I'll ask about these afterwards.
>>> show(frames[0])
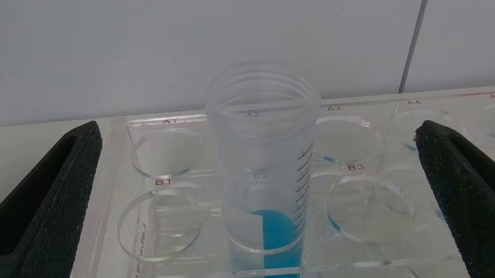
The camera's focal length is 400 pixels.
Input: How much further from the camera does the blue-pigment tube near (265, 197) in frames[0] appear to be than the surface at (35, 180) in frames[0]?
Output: about 3 centimeters
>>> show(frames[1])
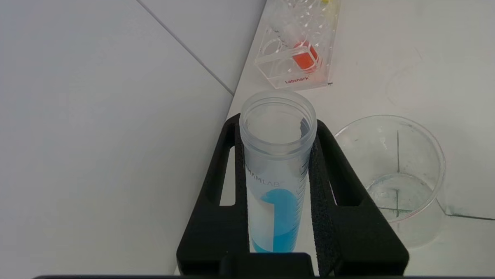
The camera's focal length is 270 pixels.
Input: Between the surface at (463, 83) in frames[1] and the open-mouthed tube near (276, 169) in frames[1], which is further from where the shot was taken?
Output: the surface at (463, 83) in frames[1]
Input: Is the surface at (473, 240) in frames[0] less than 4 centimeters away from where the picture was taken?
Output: no
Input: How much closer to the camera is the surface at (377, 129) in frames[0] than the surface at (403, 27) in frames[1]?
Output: 16 centimeters
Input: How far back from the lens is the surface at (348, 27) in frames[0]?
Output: about 28 centimeters
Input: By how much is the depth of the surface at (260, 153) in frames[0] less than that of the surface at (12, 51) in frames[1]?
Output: 13 centimeters
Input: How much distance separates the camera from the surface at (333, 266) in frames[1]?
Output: about 7 centimeters
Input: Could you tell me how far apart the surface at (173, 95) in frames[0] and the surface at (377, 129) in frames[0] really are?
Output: about 16 centimeters
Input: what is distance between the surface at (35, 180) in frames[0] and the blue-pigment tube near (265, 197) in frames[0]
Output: about 6 centimeters
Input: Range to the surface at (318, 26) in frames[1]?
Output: about 42 centimeters
